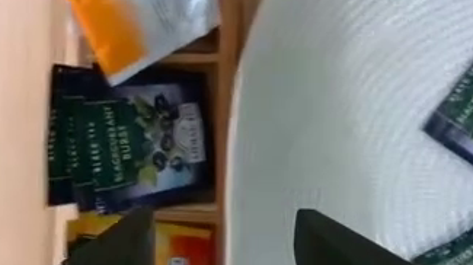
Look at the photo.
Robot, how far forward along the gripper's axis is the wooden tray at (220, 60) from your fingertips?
About 131 millimetres.
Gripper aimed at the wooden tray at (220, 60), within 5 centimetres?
Yes.
